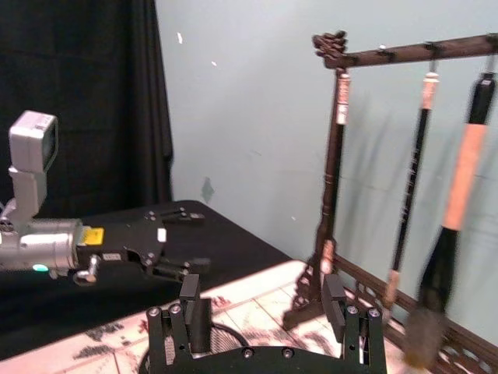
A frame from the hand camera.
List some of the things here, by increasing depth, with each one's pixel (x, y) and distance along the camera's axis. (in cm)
1. calligraphy brush: [430, 80], 24.1 cm
2. calligraphy brush: [425, 327], 25.5 cm
3. dark wooden brush stand: [461, 348], 26.1 cm
4. patterned paper mat: [254, 305], 44.4 cm
5. black curtain: [96, 66], 85.9 cm

